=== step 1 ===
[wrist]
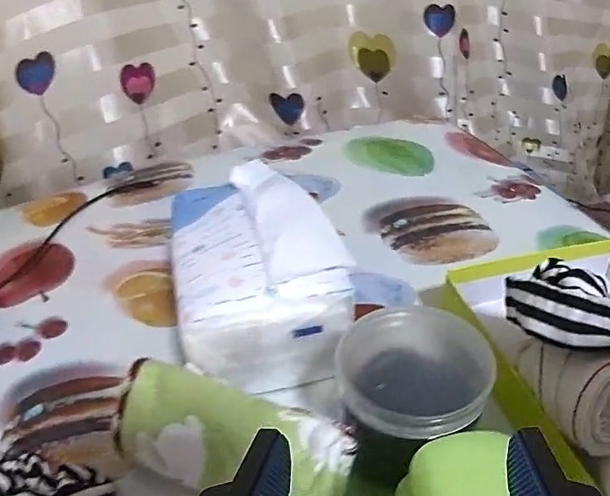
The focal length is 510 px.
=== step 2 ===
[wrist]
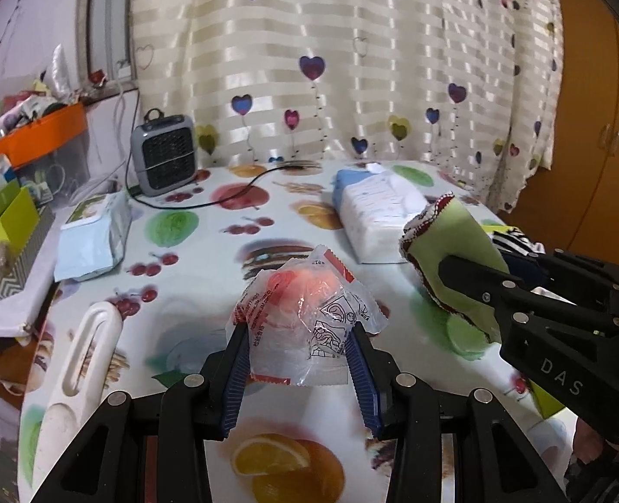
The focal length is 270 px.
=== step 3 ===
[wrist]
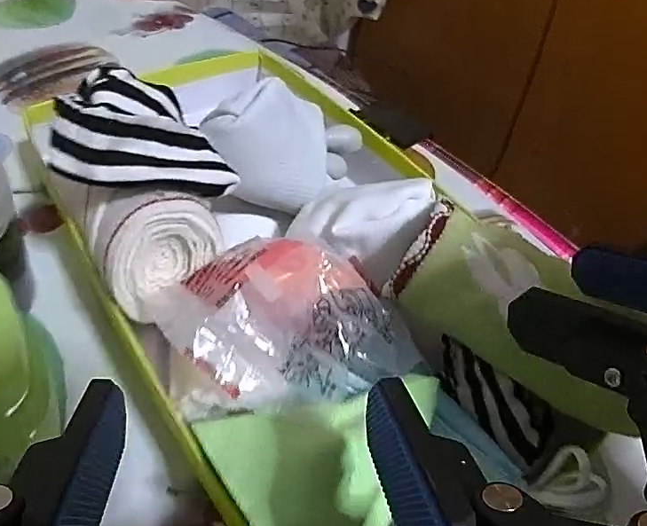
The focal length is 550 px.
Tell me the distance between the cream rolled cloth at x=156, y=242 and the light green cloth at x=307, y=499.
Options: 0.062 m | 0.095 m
0.095 m
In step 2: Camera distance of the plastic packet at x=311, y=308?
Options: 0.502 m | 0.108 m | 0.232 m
0.108 m
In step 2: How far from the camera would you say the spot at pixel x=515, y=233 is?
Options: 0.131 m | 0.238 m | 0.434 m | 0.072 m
0.238 m
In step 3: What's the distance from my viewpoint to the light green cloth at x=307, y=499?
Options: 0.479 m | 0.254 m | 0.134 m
0.134 m
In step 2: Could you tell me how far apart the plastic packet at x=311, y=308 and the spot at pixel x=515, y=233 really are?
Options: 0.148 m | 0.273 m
0.273 m
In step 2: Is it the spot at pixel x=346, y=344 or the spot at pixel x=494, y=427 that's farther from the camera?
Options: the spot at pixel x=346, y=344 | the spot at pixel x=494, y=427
the spot at pixel x=346, y=344
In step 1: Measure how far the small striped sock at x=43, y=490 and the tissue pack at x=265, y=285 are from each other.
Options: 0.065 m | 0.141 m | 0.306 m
0.141 m
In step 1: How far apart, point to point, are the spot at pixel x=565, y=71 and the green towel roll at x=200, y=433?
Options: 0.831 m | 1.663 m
0.831 m
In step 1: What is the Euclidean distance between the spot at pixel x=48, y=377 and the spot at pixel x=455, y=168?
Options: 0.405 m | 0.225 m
0.405 m
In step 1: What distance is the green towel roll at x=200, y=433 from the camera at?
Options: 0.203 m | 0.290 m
0.203 m
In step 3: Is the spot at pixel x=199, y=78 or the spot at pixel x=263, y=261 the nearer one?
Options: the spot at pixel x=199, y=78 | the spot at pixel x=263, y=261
the spot at pixel x=263, y=261
